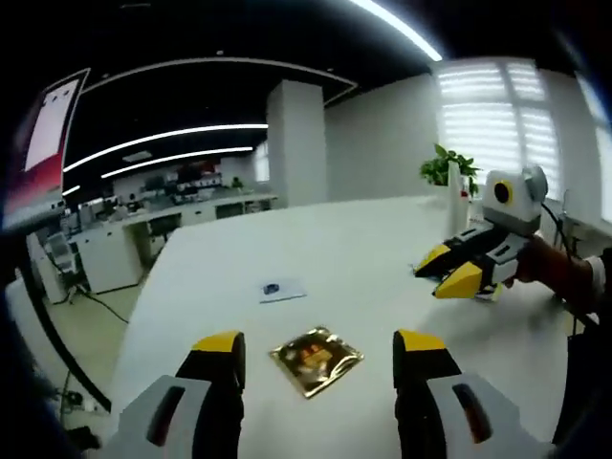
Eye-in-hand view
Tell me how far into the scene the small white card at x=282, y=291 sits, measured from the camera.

around 10.8 in

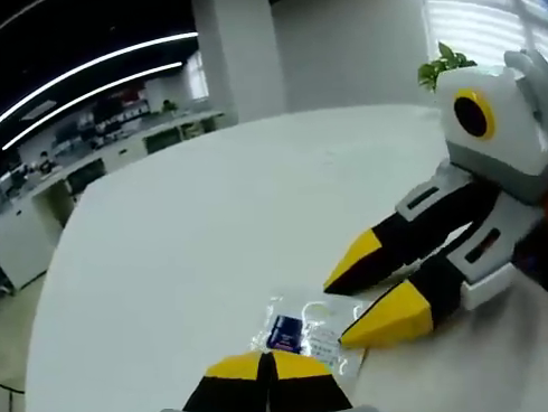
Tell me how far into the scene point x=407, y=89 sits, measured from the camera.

around 79.1 in

